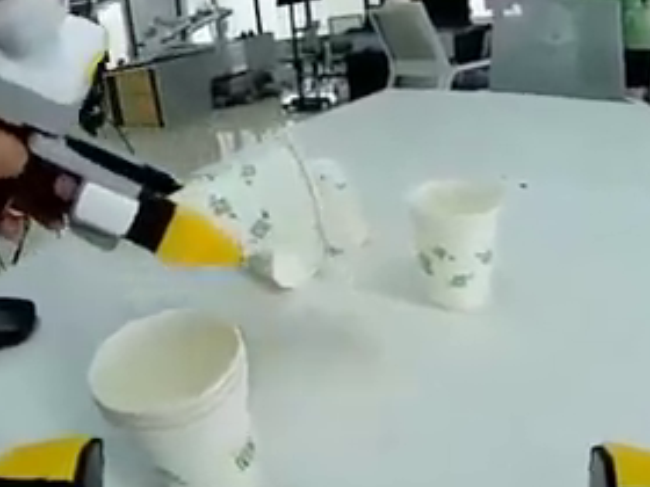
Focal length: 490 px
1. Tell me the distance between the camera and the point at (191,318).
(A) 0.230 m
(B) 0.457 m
(A)
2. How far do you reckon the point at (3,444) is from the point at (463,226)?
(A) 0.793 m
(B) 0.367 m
(B)
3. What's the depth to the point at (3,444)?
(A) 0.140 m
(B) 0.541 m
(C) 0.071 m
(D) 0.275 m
(D)
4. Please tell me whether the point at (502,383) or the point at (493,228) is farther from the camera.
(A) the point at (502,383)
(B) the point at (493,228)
(B)
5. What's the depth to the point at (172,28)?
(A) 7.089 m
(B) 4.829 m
(B)
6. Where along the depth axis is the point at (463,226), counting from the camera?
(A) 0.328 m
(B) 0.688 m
(A)
